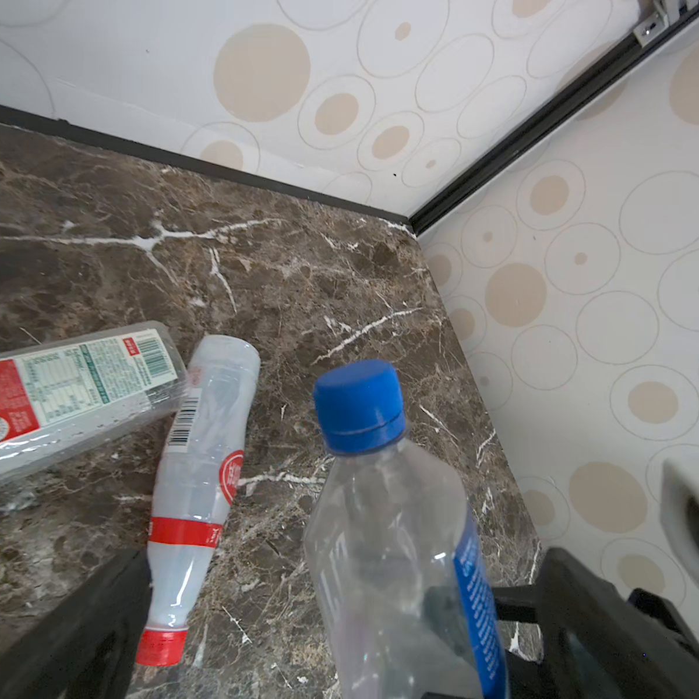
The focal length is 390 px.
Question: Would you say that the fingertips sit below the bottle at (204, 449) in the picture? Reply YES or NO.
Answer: YES

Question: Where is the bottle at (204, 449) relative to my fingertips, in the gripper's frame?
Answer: left 0.095 m; down 0.093 m; forward 0.151 m

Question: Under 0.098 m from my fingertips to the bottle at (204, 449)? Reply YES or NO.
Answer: NO

